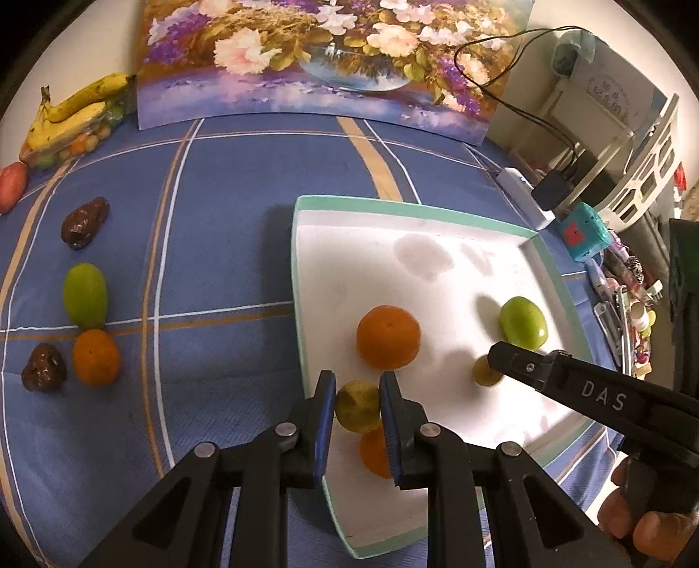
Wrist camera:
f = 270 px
camera-to-point at <403, 155> distance ... 29.2 cm
straight-line distance the point at <403, 155> to the point at <463, 120> ... 19.9 cm
the point at <504, 343> camera distance ... 14.4 cm
the point at <463, 120> depth ... 35.7 cm
